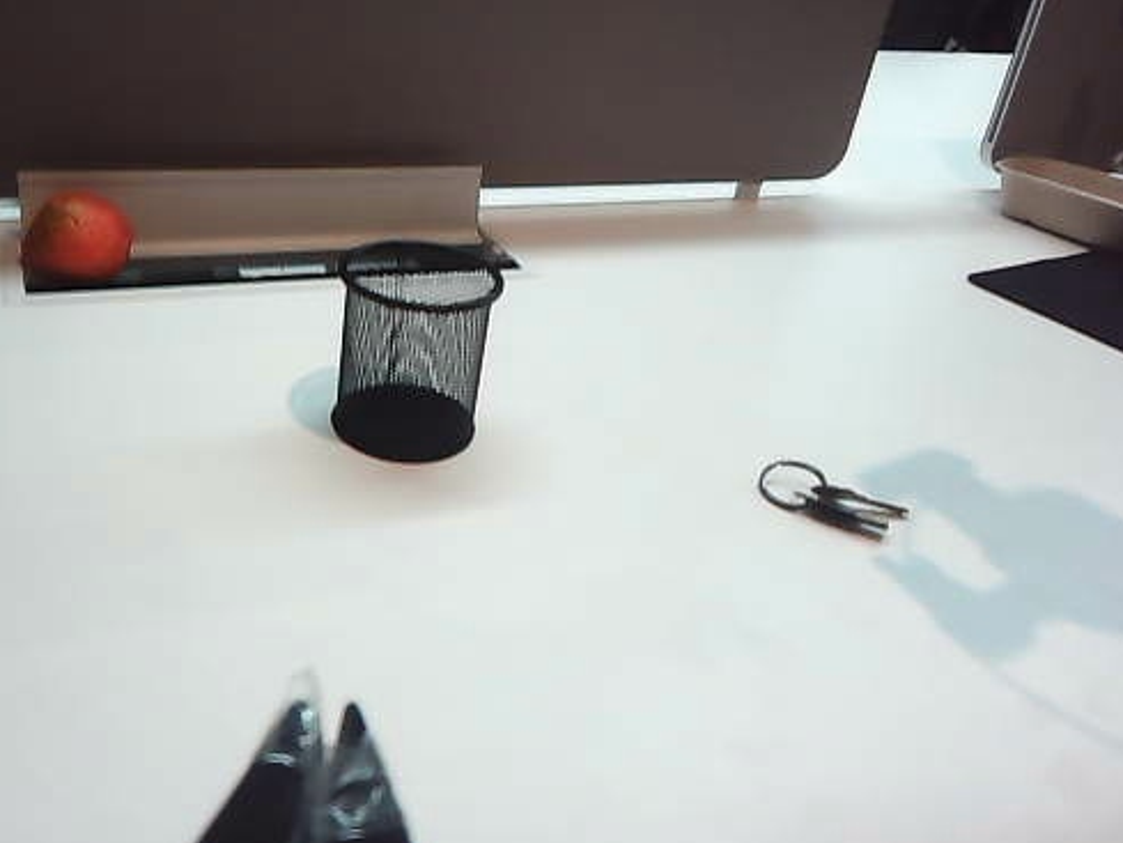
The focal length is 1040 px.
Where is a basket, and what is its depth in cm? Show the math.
Pixel: (419, 352)
Edge pixels: (410, 463), (424, 245)
Apparent span = √((424 − 410)² + (463 − 245)²) = 218 px
Real span ≈ 12.4 cm
Distance = focal length × real span / apparent span = 1040 × 12.4 / 218 = 59.2 cm
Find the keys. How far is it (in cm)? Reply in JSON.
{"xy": [827, 499], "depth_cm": 57.2}
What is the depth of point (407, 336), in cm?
54.3
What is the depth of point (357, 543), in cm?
50.4
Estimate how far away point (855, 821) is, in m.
0.387
